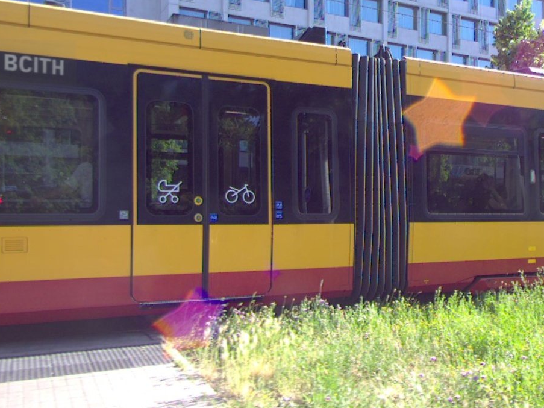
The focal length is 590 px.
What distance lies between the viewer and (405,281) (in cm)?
760

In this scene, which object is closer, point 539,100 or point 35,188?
point 35,188

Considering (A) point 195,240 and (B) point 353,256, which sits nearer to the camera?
(A) point 195,240

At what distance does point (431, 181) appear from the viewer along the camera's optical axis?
801cm

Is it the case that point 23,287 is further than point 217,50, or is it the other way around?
point 217,50

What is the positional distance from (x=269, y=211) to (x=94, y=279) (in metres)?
1.97

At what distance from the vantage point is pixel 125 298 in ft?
20.7

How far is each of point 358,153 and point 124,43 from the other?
290cm

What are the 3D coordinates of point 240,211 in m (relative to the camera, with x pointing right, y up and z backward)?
(-0.33, -0.09, -6.71)

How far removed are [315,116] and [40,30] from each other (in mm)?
3054

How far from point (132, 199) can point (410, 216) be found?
339 centimetres

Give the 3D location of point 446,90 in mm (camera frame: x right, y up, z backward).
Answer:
(2358, 1478, -7813)

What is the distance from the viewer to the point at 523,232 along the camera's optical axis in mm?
8228

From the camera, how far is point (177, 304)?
260 inches

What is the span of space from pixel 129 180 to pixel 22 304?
1514mm

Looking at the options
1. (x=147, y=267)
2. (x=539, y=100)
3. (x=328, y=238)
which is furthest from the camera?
(x=539, y=100)

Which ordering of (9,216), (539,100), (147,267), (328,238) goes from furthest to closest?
(539,100), (328,238), (147,267), (9,216)

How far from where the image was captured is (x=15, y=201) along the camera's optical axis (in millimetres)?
5945

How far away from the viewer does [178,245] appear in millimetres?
6483

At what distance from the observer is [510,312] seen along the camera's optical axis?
6.36 metres

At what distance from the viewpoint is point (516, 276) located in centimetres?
820

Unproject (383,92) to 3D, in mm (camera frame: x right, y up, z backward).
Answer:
(1474, 1403, -7669)

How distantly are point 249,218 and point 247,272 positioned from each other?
0.58 metres
